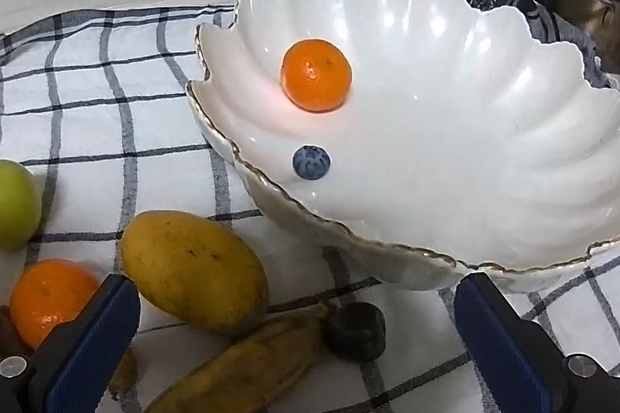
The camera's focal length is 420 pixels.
Of the yellow fruit seen at x=185, y=263 and the white scalloped bowl, the one in front from the camera's view is the yellow fruit.
The width of the small orange seen at x=315, y=75 is 46 millimeters.
Of the green apple and the small orange seen at x=315, y=75, the one farther from the camera is the small orange.
